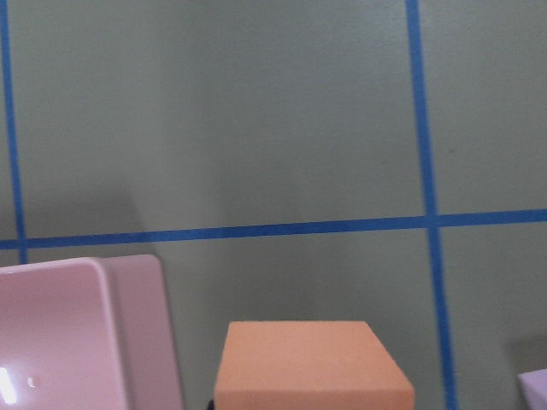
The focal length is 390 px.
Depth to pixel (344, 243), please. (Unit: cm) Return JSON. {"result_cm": 34.1}
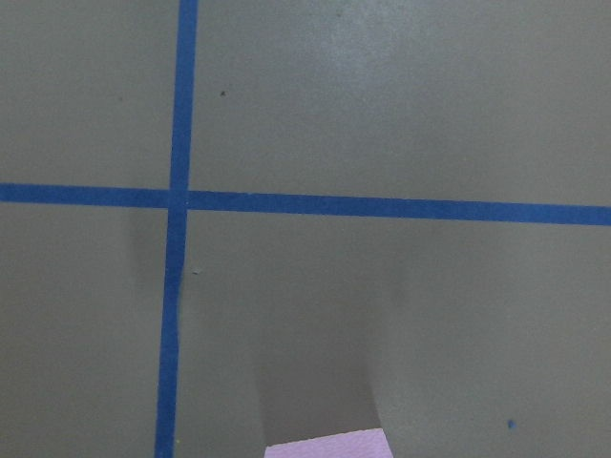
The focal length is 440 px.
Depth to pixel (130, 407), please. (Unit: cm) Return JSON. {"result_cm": 23.1}
